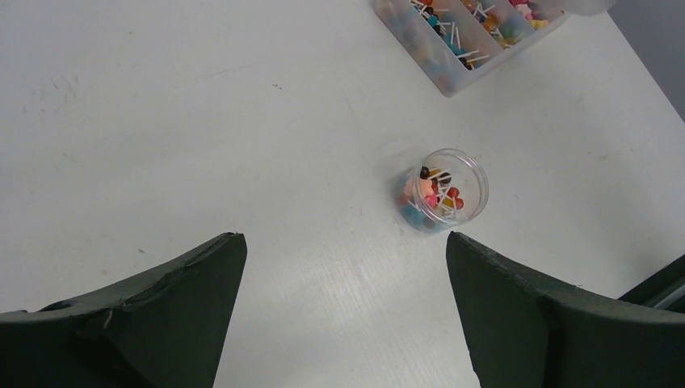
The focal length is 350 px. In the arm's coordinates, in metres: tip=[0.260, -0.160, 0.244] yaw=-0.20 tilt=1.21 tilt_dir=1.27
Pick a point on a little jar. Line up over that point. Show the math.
Little jar: at (441, 191)
Going straight down, the gripper lands at: (289, 283)
Error right in the image: about 0.158 m
Error up in the image: about 0.099 m
Image right, in the arm's axes = (cos(yaw), sin(yaw)) = (cos(-0.20), sin(-0.20)) = (0.980, -0.199)
Image up, in the arm's axes = (-sin(yaw), cos(yaw)) = (0.199, 0.980)
Move = error right * image right + error up * image up = 0.158 * (0.980, -0.199) + 0.099 * (0.199, 0.980) = (0.175, 0.066) m
Goal = tip + move = (0.260, -0.160) + (0.175, 0.066) = (0.435, -0.094) m
Distance to move = sqrt(0.175^2 + 0.066^2) = 0.187 m
Lined up to begin with (within 0.02 m)? 0.187 >= 0.02, so no
